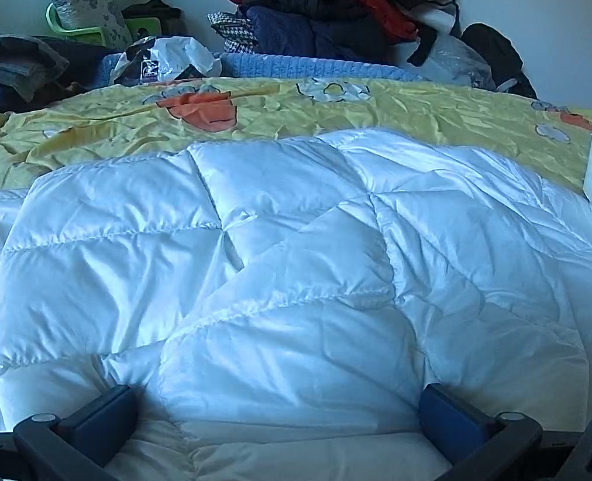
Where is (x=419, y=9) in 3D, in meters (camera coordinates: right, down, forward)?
(0.464, -0.878, 1.448)

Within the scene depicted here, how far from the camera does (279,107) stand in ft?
1.501

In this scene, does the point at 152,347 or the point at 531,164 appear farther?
the point at 531,164

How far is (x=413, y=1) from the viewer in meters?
1.418

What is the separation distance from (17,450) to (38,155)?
323 millimetres

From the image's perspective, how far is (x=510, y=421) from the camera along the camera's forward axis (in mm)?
91

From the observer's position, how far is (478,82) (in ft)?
4.871

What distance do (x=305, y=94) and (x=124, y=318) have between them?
41.9cm

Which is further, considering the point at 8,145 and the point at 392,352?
the point at 8,145

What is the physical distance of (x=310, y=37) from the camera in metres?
1.315

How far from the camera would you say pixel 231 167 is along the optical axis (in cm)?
20.9

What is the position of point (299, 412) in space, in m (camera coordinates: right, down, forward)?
(0.001, 0.052, 0.127)

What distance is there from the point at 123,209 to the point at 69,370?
0.080m

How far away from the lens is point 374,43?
137.7 cm

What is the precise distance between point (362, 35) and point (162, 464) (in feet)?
4.817

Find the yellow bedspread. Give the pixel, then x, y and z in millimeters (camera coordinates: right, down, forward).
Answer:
(109, 131), at (-173, -105, 379)

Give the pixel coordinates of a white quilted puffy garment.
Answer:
(285, 260)

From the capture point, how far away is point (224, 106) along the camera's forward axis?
1.478 ft

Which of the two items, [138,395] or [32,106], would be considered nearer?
[138,395]
